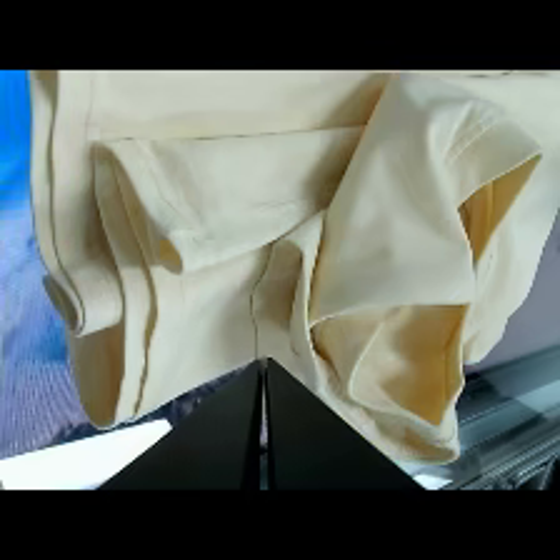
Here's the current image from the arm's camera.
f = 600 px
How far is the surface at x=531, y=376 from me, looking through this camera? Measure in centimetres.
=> Around 60.1 centimetres.
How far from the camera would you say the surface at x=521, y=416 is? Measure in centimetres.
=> I'd estimate 61.3 centimetres.
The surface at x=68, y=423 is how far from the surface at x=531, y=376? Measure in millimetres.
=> 484 millimetres
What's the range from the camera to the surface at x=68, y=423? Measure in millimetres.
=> Maybe 279 millimetres.
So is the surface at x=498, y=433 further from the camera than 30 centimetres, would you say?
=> Yes
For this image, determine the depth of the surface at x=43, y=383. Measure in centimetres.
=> Looks like 26.2 centimetres.
